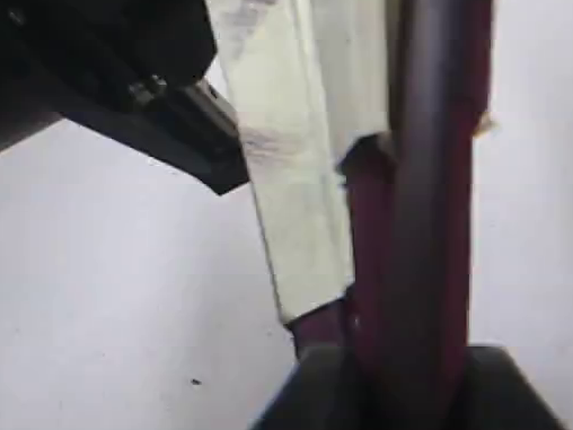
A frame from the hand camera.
Which is closer to the camera if you compare the spot at (336, 375) and the spot at (508, 0)?
a: the spot at (508, 0)
b: the spot at (336, 375)
b: the spot at (336, 375)

From the camera, how far is the spot at (62, 335)?
a: 6.7 inches
b: 17.3 inches
c: 10.8 inches
b: 17.3 inches

how far away is the spot at (62, 335) from the spot at (336, 375)
a: 13.8 inches
b: 7.7 inches
c: 4.3 inches
a: 13.8 inches

quick q: the spot at (15, 350) under 8.9 inches from the cam?
a: No
b: Yes
a: No

How far from the camera would you say the spot at (496, 77) is?
a: 3.6 inches
b: 7.4 inches
c: 15.4 inches
d: 32.0 inches
c: 15.4 inches

how far away is the spot at (78, 401) from the camera in this shot
a: 52.8 inches
b: 16.2 inches
c: 29.2 inches
d: 95.5 inches
b: 16.2 inches

